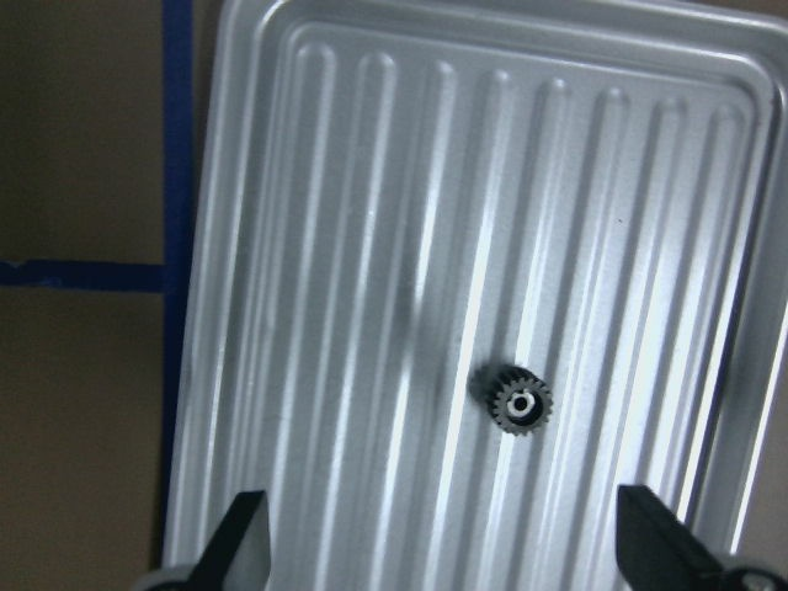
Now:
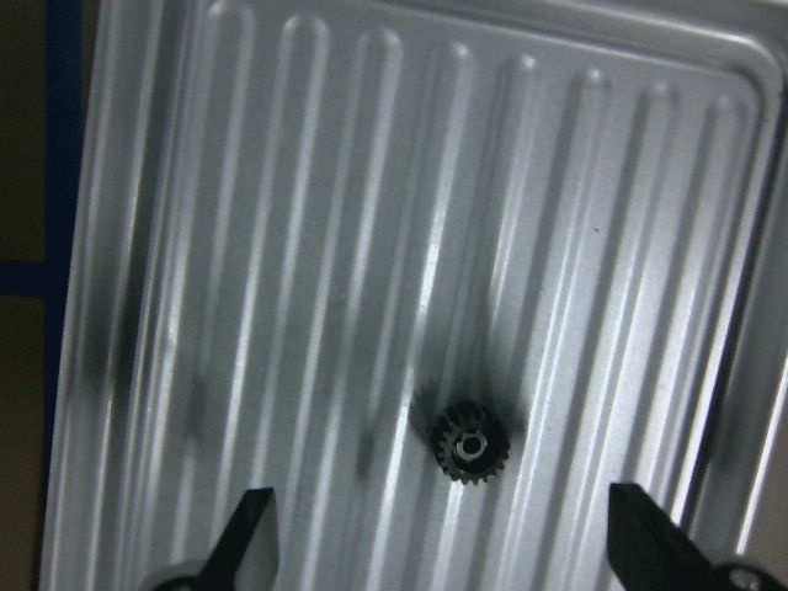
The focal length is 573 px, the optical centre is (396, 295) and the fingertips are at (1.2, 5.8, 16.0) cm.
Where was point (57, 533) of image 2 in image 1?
[178, 489]
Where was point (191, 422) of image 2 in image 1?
[286, 393]
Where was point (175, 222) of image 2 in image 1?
[272, 226]
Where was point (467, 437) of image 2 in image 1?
[516, 397]
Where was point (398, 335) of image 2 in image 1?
[456, 314]
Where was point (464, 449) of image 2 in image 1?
[515, 407]
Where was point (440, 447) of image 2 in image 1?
[494, 405]
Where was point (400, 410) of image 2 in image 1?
[459, 377]
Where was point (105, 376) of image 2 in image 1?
[216, 356]
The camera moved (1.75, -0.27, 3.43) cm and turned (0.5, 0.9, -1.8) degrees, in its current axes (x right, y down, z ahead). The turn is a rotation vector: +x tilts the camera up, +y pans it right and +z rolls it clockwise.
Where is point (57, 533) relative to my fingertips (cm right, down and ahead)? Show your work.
In image 1: (178, 489)
Lens distortion: small
Corrected for the turn = (178, 489) rotated by (-0.5, -0.9, 1.8) degrees = (161, 489)
Parallax in x = 161 - 57 = 104 px
Pixels from centre = 161 - 396 = -235 px
Depth = (focal length * move right - pixels from centre * move ahead) / parallax = (573 * 1.75 - (-235) * 3.43) / 104 = (1002.75 - (-806.05)) / 104 = 1808.8 / 104 = 17.4 cm
Right of the camera = (x - centre x) * depth / focal length = (57 - 396) * 17.4 / 573 = -10.3 cm
Down from the camera = (y - centre y) * depth / focal length = (533 - 295) * 17.4 / 573 = 7.2 cm
Offset = (right, down, depth) - fingertips = (-10.3, 7.2, 17.4) - (1.2, 5.8, 16.0) = (-11.5, 1.4, 1.4) cm
If I closed now, would that point be between the fingertips? no
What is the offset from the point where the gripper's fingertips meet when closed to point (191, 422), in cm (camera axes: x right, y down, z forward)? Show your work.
In image 1: (286, 393)
Lens distortion: small
Corrected for the turn = (286, 393) rotated by (-0.5, -0.9, 1.8) degrees = (273, 395)
Parallax in x = 273 - 191 = 82 px
Pixels from centre = 273 - 396 = -123 px
Depth = (focal length * move right - pixels from centre * move ahead) / parallax = (573 * 1.75 - (-123) * 3.43) / 82 = (1002.75 - (-421.89)) / 82 = 1424.64 / 82 = 17.4 cm
Right of the camera = (x - centre x) * depth / focal length = (191 - 396) * 17.4 / 573 = -6.2 cm
Down from the camera = (y - centre y) * depth / focal length = (422 - 295) * 17.4 / 573 = 3.9 cm
Offset = (right, down, depth) - fingertips = (-6.2, 3.9, 17.4) - (1.2, 5.8, 16.0) = (-7.4, -1.9, 1.4) cm
If I closed now, would that point be between the fingertips? no
